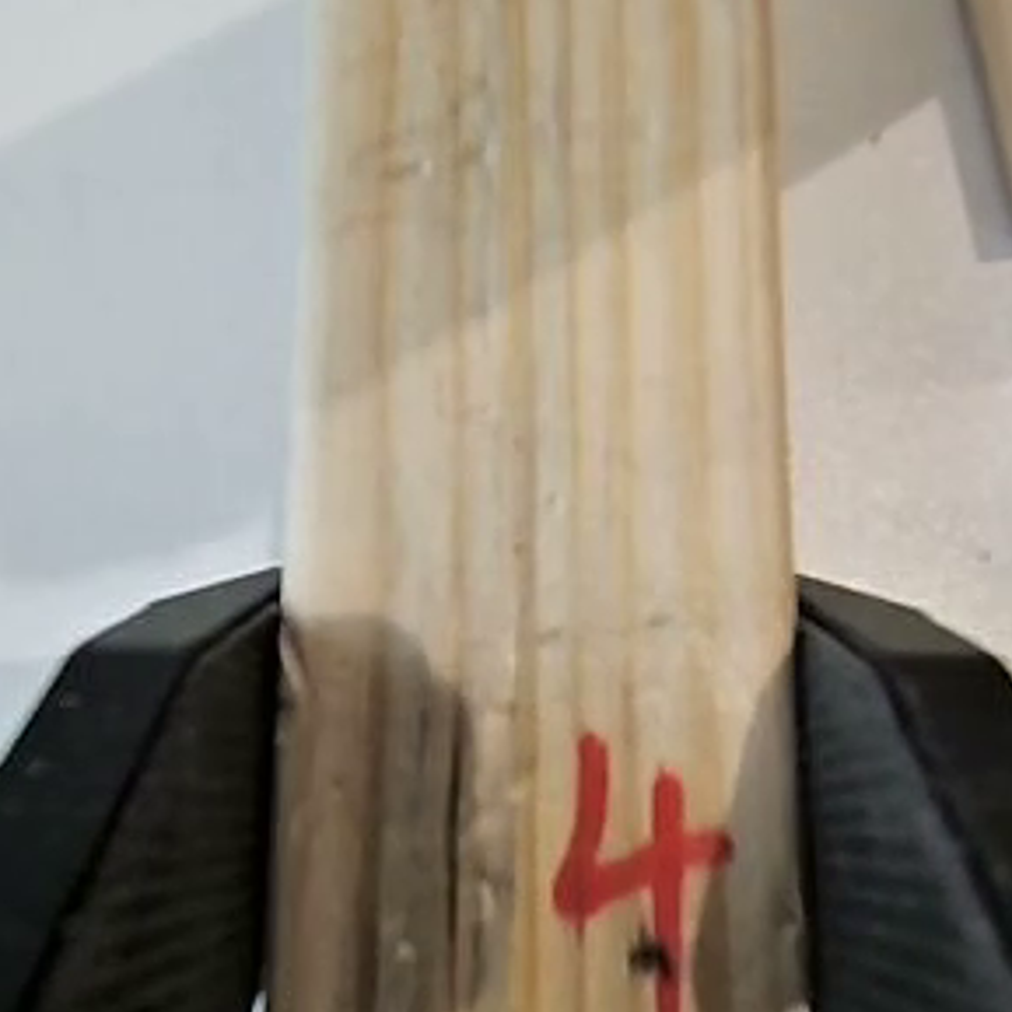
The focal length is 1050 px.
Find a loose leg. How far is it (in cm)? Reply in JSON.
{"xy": [534, 190], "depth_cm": 9.0}
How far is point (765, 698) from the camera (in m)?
0.08
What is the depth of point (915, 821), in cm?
6.5
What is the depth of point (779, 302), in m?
0.09
